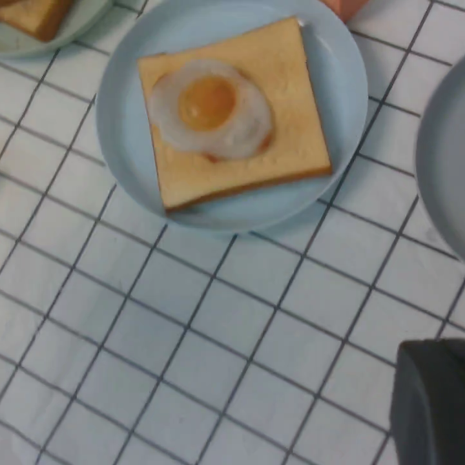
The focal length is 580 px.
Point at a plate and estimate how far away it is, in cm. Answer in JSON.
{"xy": [183, 24], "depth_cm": 43.7}
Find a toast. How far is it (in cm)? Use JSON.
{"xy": [200, 178], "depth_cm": 39.5}
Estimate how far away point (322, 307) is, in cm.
38.6
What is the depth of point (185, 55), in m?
0.418
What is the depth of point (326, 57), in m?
0.405
